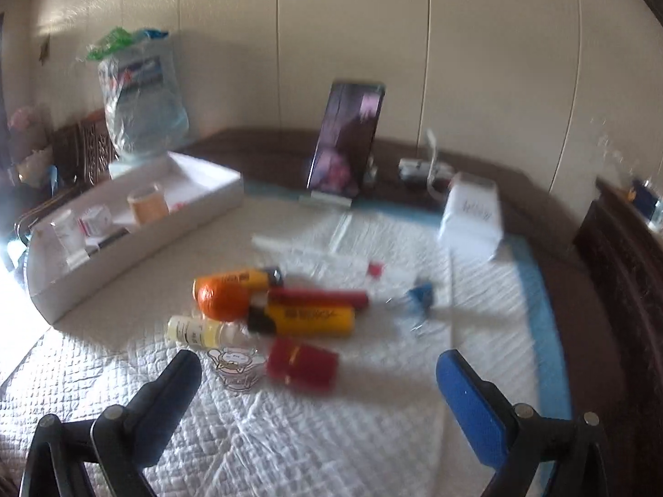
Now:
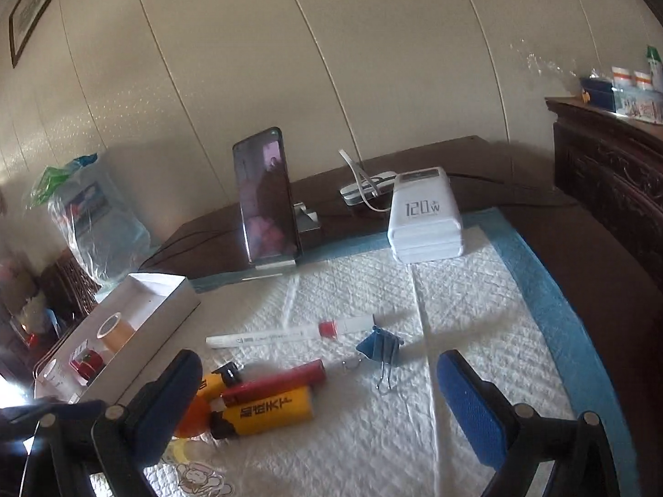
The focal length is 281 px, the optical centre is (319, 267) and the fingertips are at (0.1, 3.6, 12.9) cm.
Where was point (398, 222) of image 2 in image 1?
[455, 212]
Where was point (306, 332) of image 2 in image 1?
[355, 265]
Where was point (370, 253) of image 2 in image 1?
[418, 225]
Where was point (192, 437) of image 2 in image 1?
[226, 322]
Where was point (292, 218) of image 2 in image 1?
[364, 166]
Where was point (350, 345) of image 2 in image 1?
[391, 289]
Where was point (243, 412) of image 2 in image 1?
[288, 312]
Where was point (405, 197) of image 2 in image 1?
[463, 194]
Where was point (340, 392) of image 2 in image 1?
[377, 323]
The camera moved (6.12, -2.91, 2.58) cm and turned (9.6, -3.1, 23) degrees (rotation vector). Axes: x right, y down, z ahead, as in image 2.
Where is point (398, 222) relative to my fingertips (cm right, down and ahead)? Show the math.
In image 1: (455, 212)
Lens distortion: too large to triangulate
Estimated depth ~ 24.3 cm
Right of the camera ~ 7.1 cm
Down from the camera ~ -4.0 cm
From the fingertips = (right, down, depth) - fingertips = (7.1, -4.0, 24.3) - (0.1, 3.6, 12.9) = (7.0, -7.6, 11.4) cm
Would the fingertips close on that exact spot? no
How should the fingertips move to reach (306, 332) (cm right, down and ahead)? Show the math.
In image 1: (355, 265)
Lens distortion: small
Without the rotation = (355, 265) rotated by (-9.6, 3.1, -23) degrees = (376, 294)
Shift in x = 376 - 306 = 70 px
Pixels from centre = 376 - 319 = 57 px
Depth = (focal length * move right - pixels from centre * move ahead) / shift = (281 * 6.12 - 57 * 2.58) / 70 = (1719.72 - 147.06) / 70 = 1572.66 / 70 = 22.5 cm
Right of the camera = (x - centre x) * depth / focal length = (306 - 319) * 22.5 / 281 = -1.0 cm
Down from the camera = (y - centre y) * depth / focal length = (332 - 267) * 22.5 / 281 = 5.2 cm
From the fingertips = (right, down, depth) - fingertips = (-1.0, 5.2, 22.5) - (0.1, 3.6, 12.9) = (-1.1, 1.6, 9.6) cm
Would the fingertips close on that exact spot? no
